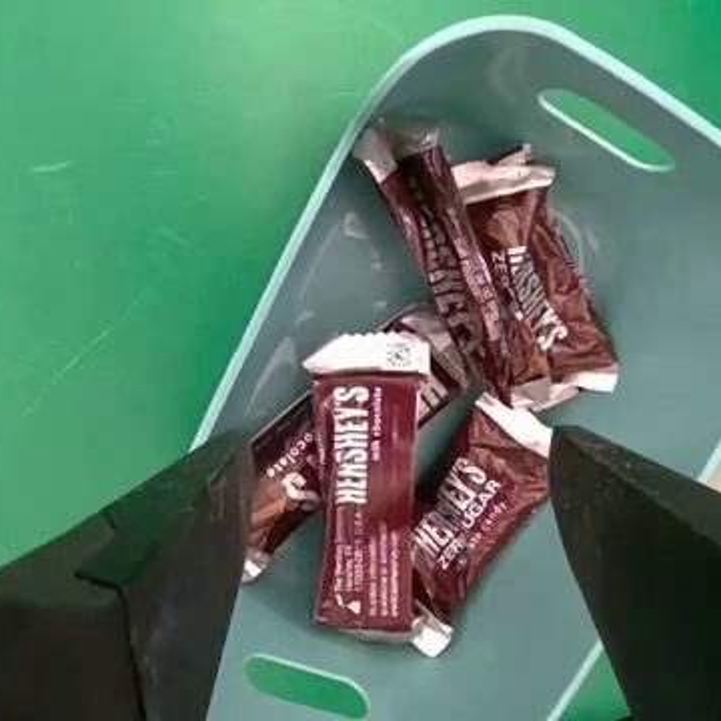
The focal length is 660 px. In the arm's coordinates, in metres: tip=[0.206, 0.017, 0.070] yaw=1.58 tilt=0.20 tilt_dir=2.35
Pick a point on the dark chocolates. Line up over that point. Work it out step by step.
Dark chocolates: pixel (369, 481)
Going straight down, the gripper lands at: (348, 390)
Offset right in the image ≈ 0.006 m
Offset up in the image ≈ -0.022 m
Image right, in the arm's axes = (cos(yaw), sin(yaw)) = (cos(1.58), sin(1.58)) = (-0.009, 1.000)
Image up, in the arm's axes = (-sin(yaw), cos(yaw)) = (-1.000, -0.009)
Move = offset right · image right + offset up · image up = 0.006 · (-0.009, 1.000) + (-0.022) · (-1.000, -0.009) = (0.022, 0.006) m
New position = tip + move = (0.206, 0.017) + (0.022, 0.006) = (0.228, 0.023) m
Length of the move = √(0.022² + 0.006²) = 0.023 m
Lined up before moving (within 0.02 m)? 0.023 ≥ 0.02, so no
